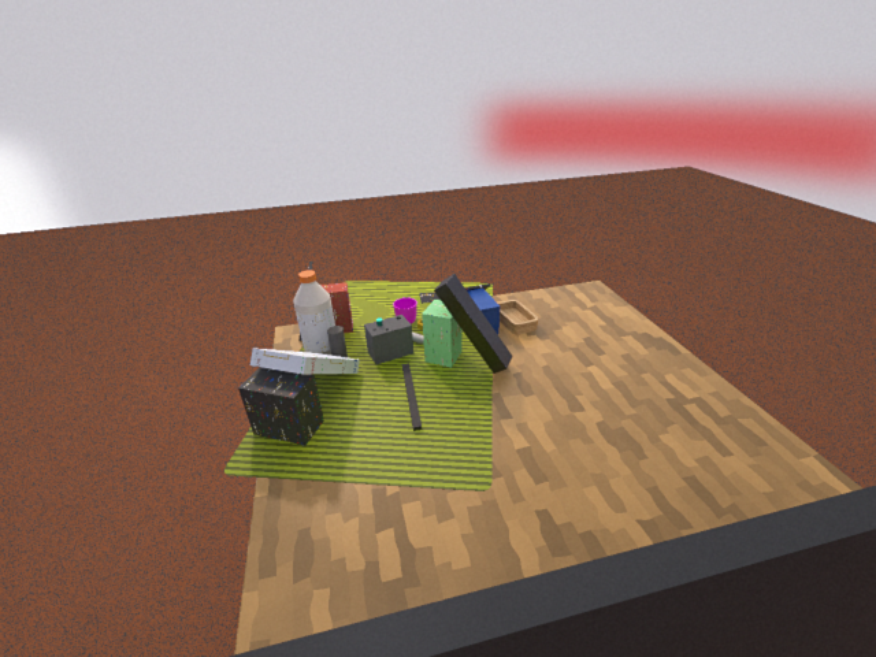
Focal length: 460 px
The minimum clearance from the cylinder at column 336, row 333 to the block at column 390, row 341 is 0.041 m.
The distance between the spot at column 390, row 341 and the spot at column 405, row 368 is 0.062 m.
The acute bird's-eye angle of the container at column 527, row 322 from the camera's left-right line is 68 degrees.
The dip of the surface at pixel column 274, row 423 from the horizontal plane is 90 degrees.
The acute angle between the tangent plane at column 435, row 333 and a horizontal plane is 90 degrees.
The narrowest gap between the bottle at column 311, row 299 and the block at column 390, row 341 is 0.063 m.
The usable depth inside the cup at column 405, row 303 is 0.039 m.
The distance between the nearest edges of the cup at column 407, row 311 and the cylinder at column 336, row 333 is 0.148 m.
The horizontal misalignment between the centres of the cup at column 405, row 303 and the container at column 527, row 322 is 0.242 m.
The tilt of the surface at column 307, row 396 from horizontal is 89 degrees.
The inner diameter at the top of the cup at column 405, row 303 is 0.050 m.
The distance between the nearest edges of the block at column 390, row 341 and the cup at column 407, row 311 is 0.064 m.
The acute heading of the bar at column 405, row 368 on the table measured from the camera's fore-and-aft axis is 8 degrees.
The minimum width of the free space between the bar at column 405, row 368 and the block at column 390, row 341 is 0.033 m.
